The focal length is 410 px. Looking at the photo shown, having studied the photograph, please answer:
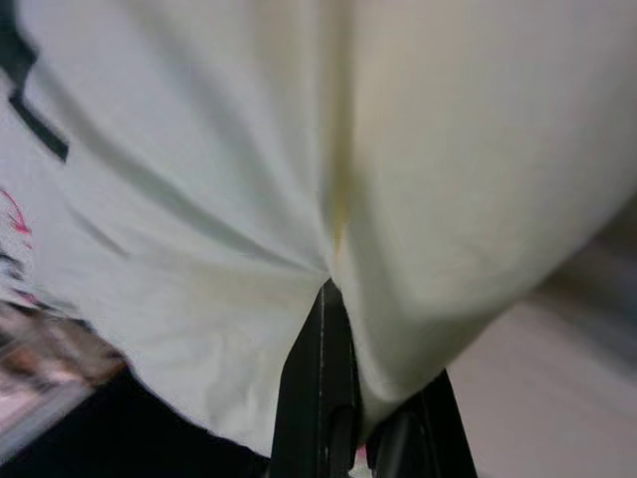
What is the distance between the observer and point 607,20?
0.100 m

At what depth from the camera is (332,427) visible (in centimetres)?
6.7

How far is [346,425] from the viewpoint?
0.068 metres

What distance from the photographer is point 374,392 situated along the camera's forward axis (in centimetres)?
7.2

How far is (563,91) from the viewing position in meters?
0.105

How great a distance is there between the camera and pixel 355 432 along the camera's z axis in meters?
0.071

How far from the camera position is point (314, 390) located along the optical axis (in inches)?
2.70

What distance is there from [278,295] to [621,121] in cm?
10.2

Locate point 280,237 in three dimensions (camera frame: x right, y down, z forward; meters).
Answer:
(-0.010, -0.001, 0.096)

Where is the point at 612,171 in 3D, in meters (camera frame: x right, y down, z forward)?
(0.078, -0.019, 0.110)

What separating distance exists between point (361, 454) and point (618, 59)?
0.110 metres

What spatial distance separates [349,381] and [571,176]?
8.5 centimetres

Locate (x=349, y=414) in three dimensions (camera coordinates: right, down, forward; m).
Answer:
(0.004, 0.029, 0.069)

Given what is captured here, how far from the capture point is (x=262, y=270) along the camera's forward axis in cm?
11.2

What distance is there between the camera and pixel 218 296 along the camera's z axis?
0.425 ft
